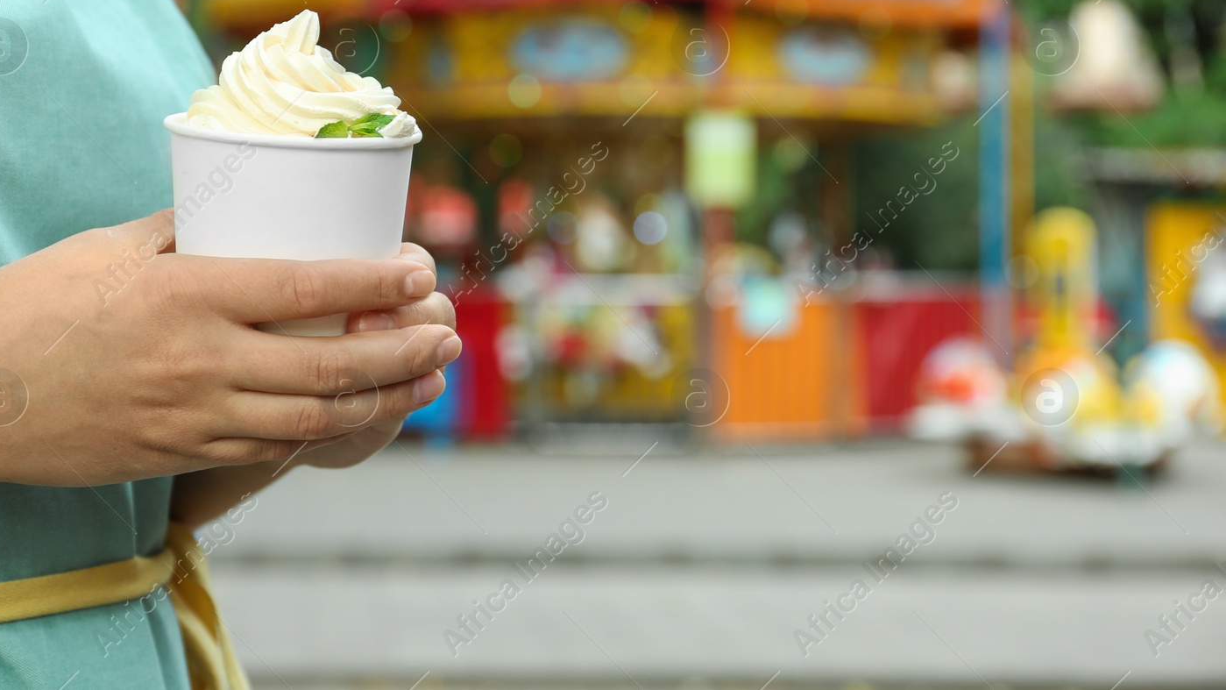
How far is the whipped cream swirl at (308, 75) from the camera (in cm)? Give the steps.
Edges: (186, 115), (414, 120)
True size ≈ 19.2 cm
Size in pixels = √((414 − 186)² + (120 − 115)²) = 228 px
Focal length ≈ 1400 px
Depth = focal length × true size / size in pixels = 1400 × 19.2 / 228 = 117.9 cm
